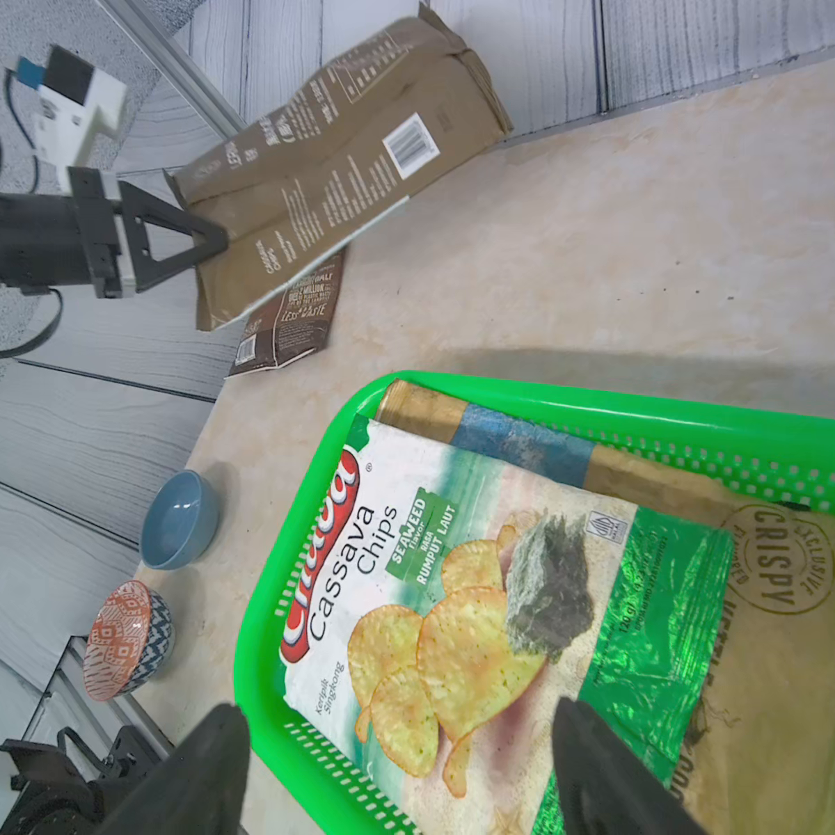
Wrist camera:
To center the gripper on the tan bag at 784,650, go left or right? Right.
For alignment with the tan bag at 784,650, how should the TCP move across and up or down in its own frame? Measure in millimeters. Right: 153 mm and down: 65 mm.
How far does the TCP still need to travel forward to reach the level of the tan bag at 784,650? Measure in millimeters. 72 mm.
